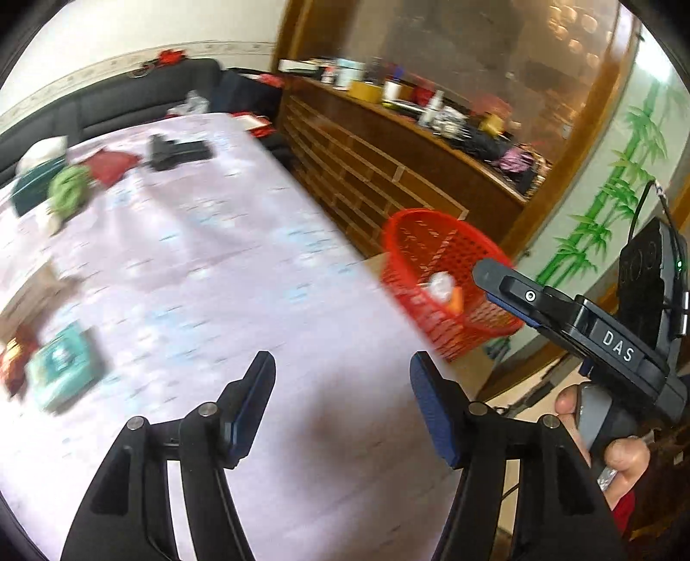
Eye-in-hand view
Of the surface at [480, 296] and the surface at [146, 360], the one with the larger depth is the surface at [480, 296].
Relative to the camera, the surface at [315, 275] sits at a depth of 26.5 cm.
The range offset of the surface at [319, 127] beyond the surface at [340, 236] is 49.7 cm.
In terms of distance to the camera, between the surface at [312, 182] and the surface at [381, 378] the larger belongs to the surface at [312, 182].
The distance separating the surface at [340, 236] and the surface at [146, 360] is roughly 25.2 cm.
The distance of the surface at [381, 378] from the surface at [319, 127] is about 89.0 cm.
